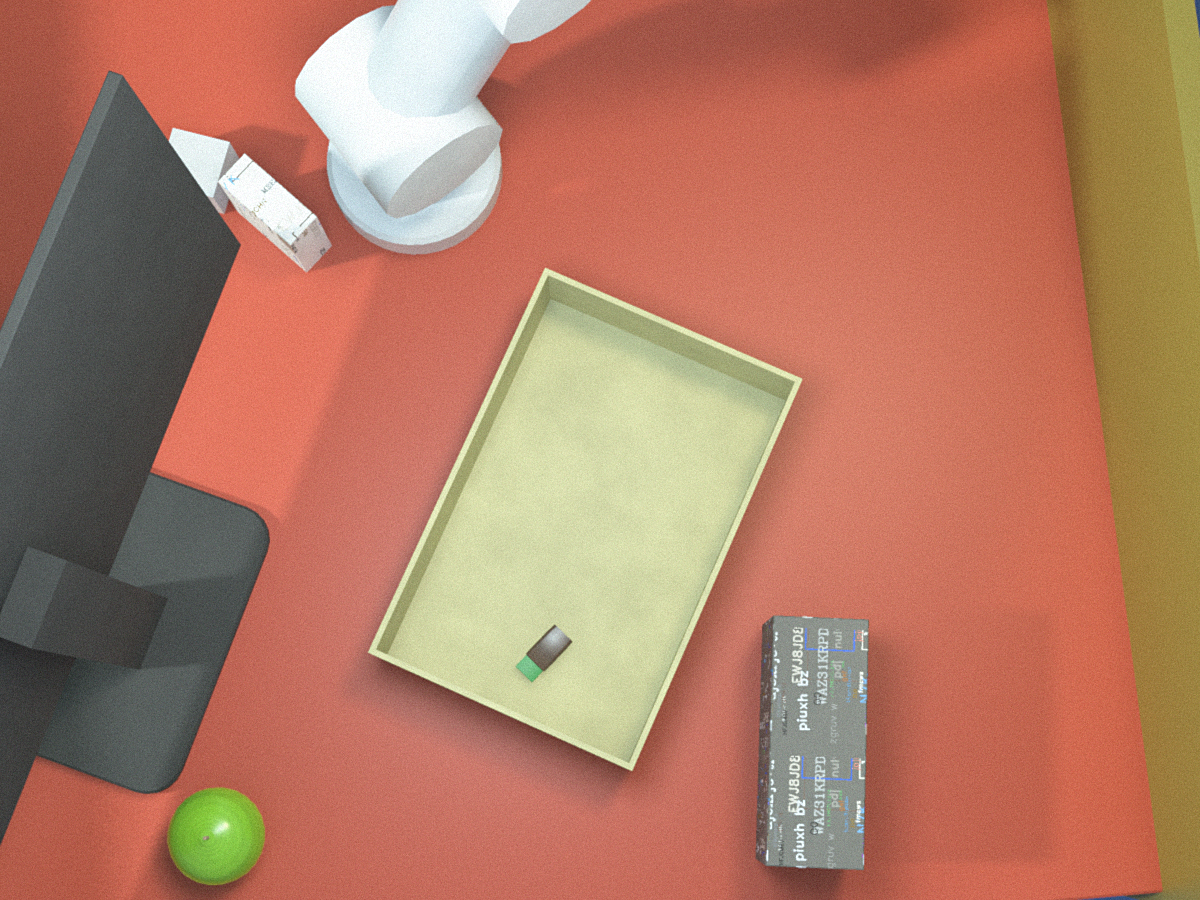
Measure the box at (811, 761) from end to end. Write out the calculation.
Real span: about 16.8 cm
Edges: (809, 867), (816, 617)
Apparent span = sqrt((816 - 809)^2 + (867 - 617)^2) = 250 px
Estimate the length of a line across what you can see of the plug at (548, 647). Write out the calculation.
Real span: about 4.1 cm
Edges: (523, 673), (563, 633)
Apparent span = sqrt((563 - 523)^2 + (673 - 633)^2) = 57 px
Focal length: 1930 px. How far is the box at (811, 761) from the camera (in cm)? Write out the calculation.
Distance = focal length * real span / apparent span = 1930 * 16.8 / 250 = 129.7 cm
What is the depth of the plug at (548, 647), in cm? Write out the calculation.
Distance = focal length * real span / apparent span = 1930 * 4.1 / 57 = 138.8 cm
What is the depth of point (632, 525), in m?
1.422
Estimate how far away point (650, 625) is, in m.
1.410
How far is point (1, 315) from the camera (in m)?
1.451
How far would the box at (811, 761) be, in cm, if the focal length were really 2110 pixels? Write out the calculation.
Distance = focal length * real span / apparent span = 2110 * 16.8 / 250 = 141.8 cm
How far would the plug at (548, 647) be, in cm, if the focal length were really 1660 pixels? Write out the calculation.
Distance = focal length * real span / apparent span = 1660 * 4.1 / 57 = 119.4 cm
